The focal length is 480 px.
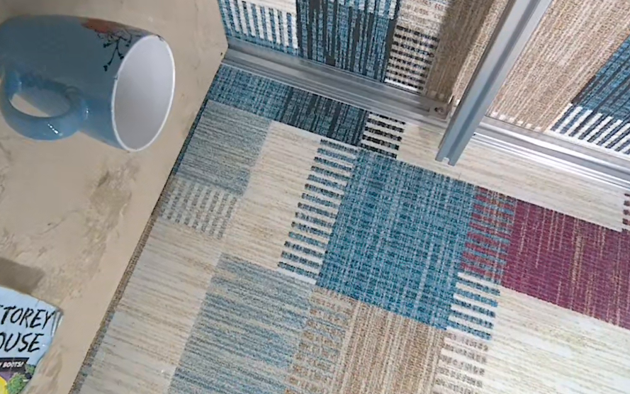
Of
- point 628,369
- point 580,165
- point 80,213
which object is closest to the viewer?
point 80,213

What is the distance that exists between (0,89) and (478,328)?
0.589 metres

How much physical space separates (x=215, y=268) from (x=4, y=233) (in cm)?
31.1

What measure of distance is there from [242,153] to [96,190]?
0.268 meters

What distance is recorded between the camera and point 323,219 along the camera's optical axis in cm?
70.5

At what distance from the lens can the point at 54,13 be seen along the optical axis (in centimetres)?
38.3

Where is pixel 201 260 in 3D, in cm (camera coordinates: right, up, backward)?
(-16.1, -8.6, -68.7)

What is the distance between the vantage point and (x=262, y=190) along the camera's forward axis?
72.2 centimetres

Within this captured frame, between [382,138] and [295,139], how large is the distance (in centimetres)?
13.7

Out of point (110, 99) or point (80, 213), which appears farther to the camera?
point (80, 213)

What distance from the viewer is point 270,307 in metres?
0.662

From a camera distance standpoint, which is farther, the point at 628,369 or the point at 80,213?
the point at 628,369

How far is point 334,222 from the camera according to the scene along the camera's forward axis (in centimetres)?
70.4

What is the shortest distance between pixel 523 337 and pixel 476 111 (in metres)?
0.299

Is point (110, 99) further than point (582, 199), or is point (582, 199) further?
point (582, 199)

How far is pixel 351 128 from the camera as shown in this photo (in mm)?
755

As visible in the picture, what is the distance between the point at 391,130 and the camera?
2.469ft

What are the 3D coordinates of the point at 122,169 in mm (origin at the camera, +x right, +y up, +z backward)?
(-216, 29, -547)

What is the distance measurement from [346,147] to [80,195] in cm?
39.1

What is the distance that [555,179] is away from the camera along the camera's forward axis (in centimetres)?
71.9

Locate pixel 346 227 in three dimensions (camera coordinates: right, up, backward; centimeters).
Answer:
(4.6, -4.2, -70.1)

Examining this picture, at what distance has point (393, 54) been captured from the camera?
0.686 metres

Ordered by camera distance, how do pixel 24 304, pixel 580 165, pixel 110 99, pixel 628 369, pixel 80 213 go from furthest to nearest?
pixel 580 165
pixel 628 369
pixel 80 213
pixel 24 304
pixel 110 99
